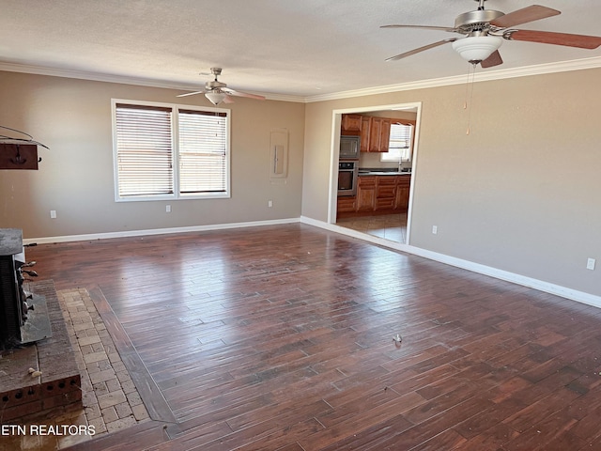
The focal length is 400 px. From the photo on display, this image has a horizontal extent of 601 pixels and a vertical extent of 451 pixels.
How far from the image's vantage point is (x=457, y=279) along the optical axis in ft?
15.8

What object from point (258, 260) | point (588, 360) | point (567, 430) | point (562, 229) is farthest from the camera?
point (258, 260)

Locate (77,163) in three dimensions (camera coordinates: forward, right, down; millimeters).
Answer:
(5836, -3255, -911)

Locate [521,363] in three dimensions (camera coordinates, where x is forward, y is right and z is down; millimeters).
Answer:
(2941, 1627, 1012)

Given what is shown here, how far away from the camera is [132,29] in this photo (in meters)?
3.36

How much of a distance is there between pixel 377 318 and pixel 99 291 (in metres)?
2.76

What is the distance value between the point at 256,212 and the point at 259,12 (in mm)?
5043

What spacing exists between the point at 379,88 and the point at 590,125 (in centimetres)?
300

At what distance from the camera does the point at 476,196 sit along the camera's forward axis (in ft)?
16.8

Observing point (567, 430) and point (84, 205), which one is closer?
point (567, 430)

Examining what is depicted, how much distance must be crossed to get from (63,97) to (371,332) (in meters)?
5.25

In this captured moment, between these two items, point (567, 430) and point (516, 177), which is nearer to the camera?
point (567, 430)

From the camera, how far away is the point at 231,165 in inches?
285

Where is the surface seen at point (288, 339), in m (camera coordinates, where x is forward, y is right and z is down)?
(3.18, -0.09, 0.91)

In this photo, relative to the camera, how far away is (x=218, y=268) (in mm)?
4965

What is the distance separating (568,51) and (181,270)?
458cm

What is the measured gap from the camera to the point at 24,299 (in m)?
2.91

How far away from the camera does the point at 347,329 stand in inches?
134

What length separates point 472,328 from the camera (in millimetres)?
3488

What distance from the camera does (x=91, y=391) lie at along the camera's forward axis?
242 centimetres

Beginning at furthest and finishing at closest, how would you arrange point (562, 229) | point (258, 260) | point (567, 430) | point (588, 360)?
point (258, 260) → point (562, 229) → point (588, 360) → point (567, 430)

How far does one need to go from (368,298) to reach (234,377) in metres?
1.89
